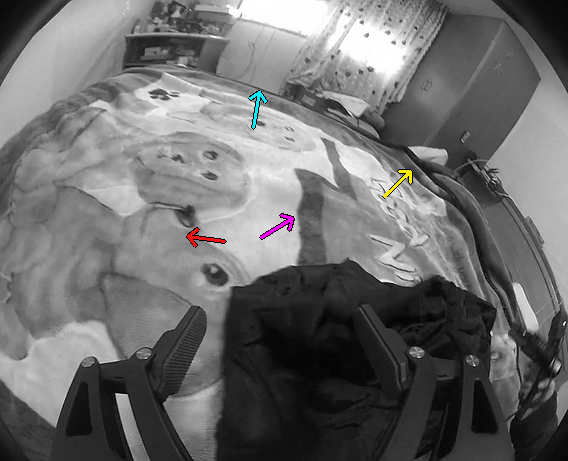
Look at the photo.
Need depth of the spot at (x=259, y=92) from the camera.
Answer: about 82.8cm
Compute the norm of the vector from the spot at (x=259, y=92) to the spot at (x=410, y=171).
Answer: about 85.6cm
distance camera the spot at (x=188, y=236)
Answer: about 30.0cm
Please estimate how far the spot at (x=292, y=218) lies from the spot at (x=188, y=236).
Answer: about 19.7cm
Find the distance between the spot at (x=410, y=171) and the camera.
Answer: about 94.7cm
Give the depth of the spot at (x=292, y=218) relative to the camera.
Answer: about 41.0cm
